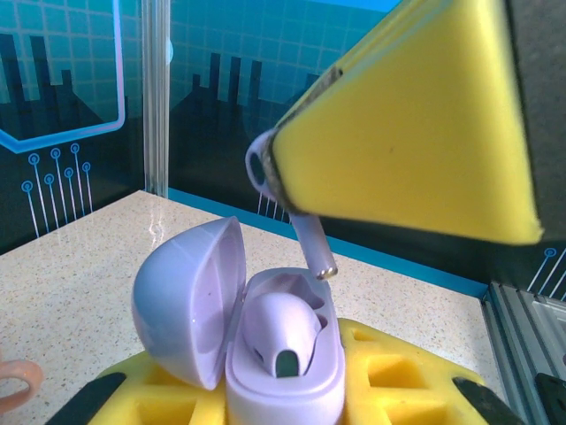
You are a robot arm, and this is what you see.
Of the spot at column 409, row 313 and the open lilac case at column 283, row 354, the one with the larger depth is the spot at column 409, row 313.
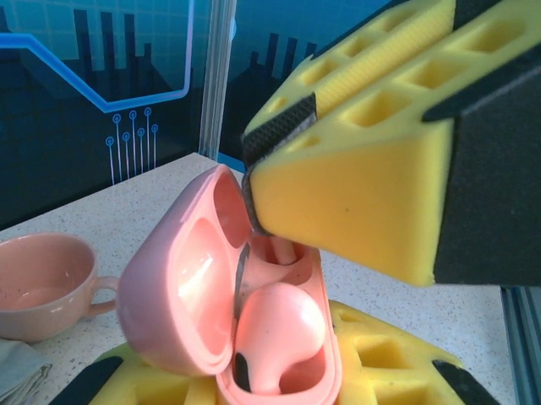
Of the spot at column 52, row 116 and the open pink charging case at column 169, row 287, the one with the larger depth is the spot at column 52, row 116.
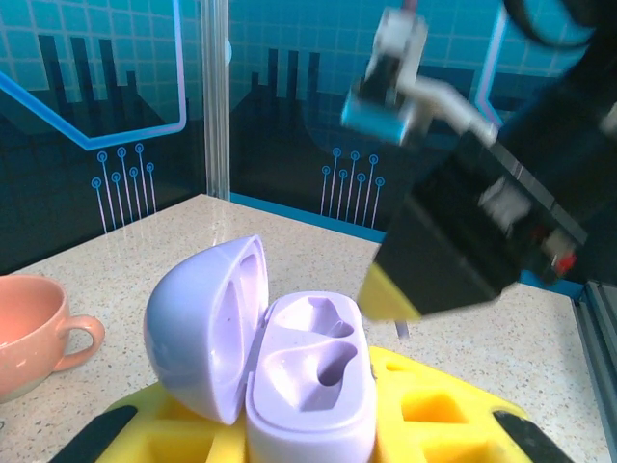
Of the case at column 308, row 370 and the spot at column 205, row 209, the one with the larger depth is the spot at column 205, row 209.
